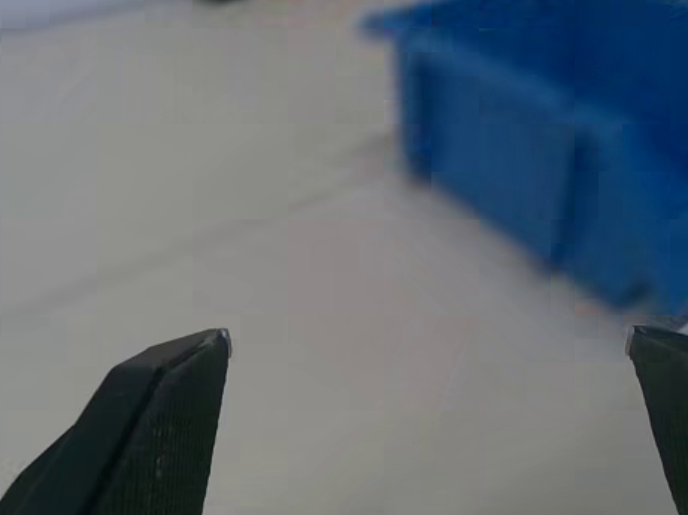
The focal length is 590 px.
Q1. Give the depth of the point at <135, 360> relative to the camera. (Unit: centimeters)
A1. 8.2 cm or so.

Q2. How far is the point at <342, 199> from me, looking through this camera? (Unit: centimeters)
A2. Roughly 31.9 cm from the viewpoint.

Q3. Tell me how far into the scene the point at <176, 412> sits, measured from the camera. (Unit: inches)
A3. The depth is 3.0 in.

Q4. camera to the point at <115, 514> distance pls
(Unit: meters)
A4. That's 0.061 m.

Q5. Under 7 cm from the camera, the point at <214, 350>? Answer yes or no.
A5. No

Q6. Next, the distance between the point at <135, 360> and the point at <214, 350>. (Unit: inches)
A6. roughly 0.5 in

